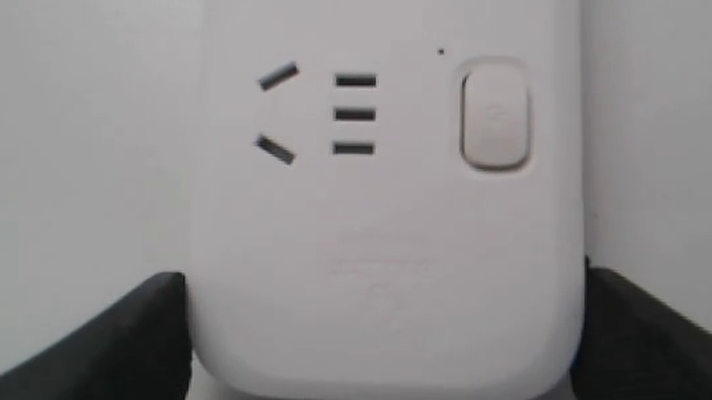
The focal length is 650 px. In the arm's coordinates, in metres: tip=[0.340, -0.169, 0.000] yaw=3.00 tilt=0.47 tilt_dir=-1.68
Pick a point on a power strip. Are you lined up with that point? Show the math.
Power strip: pixel (380, 214)
Going straight down, the gripper lands at: (386, 344)
Error right in the image ≈ 0.000 m
Error up in the image ≈ 0.023 m
Image right, in the arm's axes = (cos(yaw), sin(yaw)) = (cos(3.00), sin(3.00)) = (-0.990, 0.141)
Image up, in the arm's axes = (-sin(yaw), cos(yaw)) = (-0.141, -0.990)
Move = error right · image right + error up · image up = 0.000 · (-0.990, 0.141) + 0.023 · (-0.141, -0.990) = (-0.003, -0.023) m
Target = tip + move = (0.340, -0.169) + (-0.003, -0.023) = (0.337, -0.192) m
Length of the move = √((-0.003)² + (-0.023)²) = 0.023 m
Lined up (within 0.02 m)? 0.023 ≥ 0.02, so no
